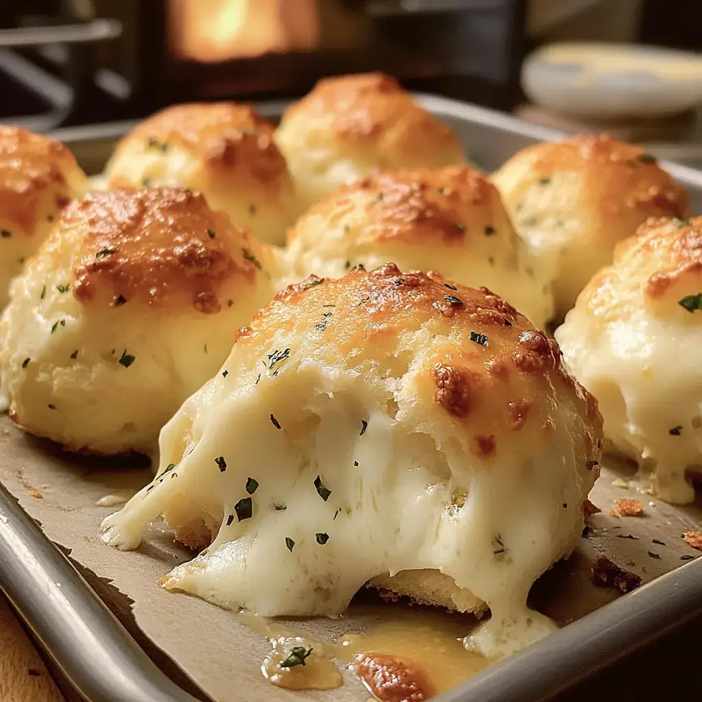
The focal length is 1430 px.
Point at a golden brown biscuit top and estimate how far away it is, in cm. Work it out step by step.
Pixel: (448, 364)
Edge pixels: (280, 294), (594, 401)
Apparent size = √((594 - 280)² + (401 - 294)²) = 332 px
True size ≈ 5.9 cm
Depth = focal length × true size / apparent size = 1430 × 5.9 / 332 = 25.4 cm
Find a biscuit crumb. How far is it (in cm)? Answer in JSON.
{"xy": [613, 576], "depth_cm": 25.7}
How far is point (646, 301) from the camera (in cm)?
29.3
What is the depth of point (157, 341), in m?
0.29
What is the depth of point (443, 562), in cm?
23.6
